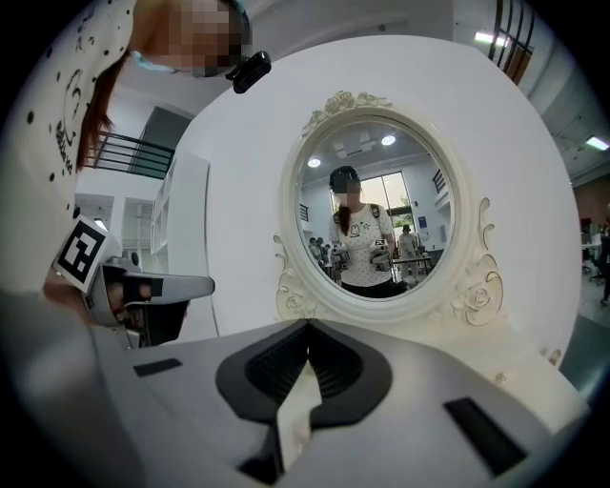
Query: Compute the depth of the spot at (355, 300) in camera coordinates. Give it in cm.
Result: 36.1
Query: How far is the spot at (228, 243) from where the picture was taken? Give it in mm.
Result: 713
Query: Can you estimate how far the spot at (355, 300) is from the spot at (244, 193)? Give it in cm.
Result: 65.1
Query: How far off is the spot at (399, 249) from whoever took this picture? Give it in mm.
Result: 330
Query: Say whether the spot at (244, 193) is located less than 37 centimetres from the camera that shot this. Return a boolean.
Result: false
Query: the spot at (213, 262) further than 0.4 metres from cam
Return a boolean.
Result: true
